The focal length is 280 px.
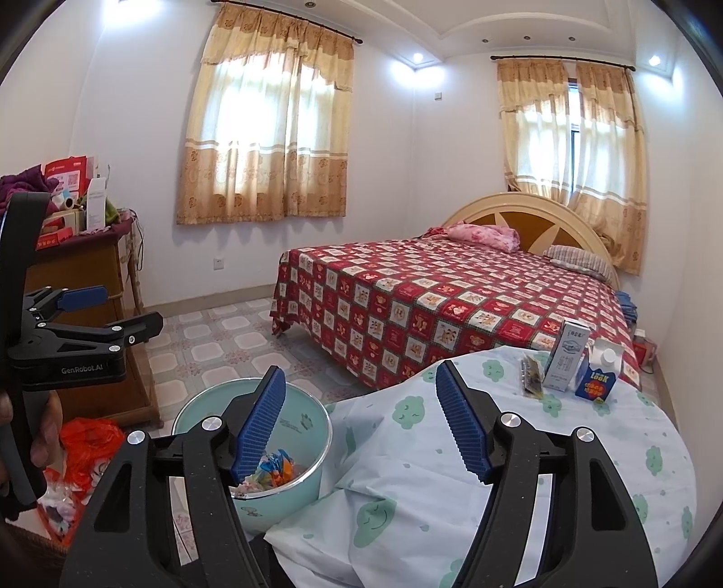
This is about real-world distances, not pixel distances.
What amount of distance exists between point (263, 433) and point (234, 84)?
242.1cm

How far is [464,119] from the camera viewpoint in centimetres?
246.9

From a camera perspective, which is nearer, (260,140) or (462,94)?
(260,140)

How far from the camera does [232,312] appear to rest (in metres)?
2.051

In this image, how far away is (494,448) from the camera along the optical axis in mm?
71

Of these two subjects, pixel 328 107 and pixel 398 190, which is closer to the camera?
pixel 328 107

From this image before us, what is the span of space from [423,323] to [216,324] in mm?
1557

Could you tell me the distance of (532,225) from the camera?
2.199m

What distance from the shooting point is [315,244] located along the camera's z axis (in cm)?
262.2

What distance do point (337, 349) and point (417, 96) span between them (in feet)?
10.699

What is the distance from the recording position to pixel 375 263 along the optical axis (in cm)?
127.1

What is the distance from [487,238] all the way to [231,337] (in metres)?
2.130

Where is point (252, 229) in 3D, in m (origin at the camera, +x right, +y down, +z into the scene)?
(-0.871, -0.562, 2.158)

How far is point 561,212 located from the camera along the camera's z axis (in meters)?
1.956

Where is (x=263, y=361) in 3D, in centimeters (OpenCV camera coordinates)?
(-53.6, 36.4, 149.2)

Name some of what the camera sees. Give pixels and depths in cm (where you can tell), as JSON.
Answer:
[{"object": "milk carton", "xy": [565, 360], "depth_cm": 39.2}, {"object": "bed", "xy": [452, 299], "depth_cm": 85.4}, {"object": "cloud-printed tablecloth", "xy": [440, 467], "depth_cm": 26.9}, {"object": "blue carton", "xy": [597, 385]}, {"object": "dark flat wrapper", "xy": [530, 377], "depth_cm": 41.6}]

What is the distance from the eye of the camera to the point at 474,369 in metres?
0.465

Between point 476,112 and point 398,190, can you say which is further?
point 398,190
